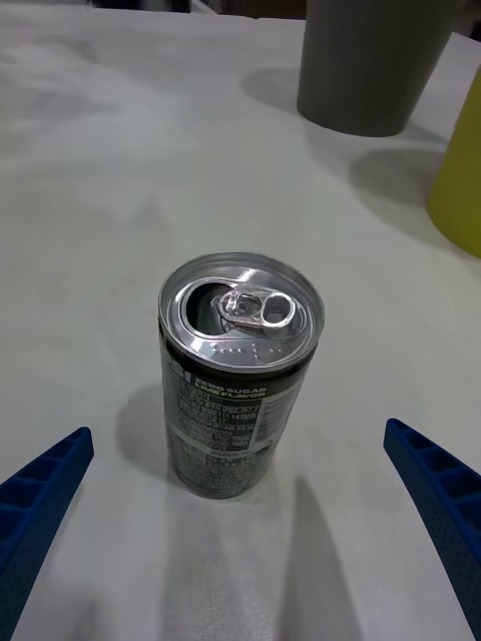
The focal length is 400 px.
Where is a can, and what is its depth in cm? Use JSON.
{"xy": [234, 351], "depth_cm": 11.3}
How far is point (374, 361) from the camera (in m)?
0.249
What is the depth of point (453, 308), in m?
0.290
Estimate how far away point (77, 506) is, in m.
0.171
